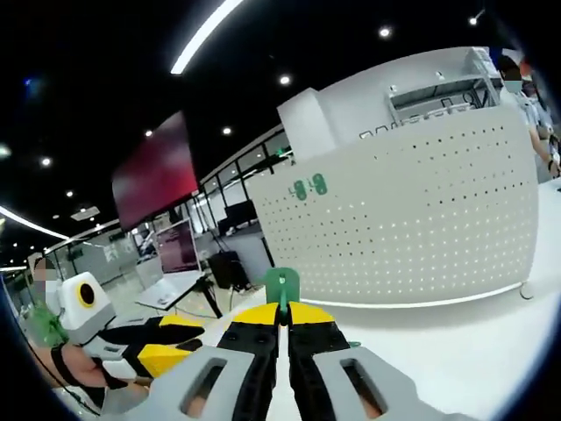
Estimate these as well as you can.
How far into the scene is the small green hook located at (281, 281), counting from the camera?
Options: 26.4cm | 13.0cm
13.0cm
How much distance lies between the small green hook located at (281, 281) and the spot at (224, 124), point to point?
Options: 263.2cm | 399.9cm
399.9cm
Depth reading at the spot at (319, 164)?
Options: 63.0cm | 36.4cm
36.4cm
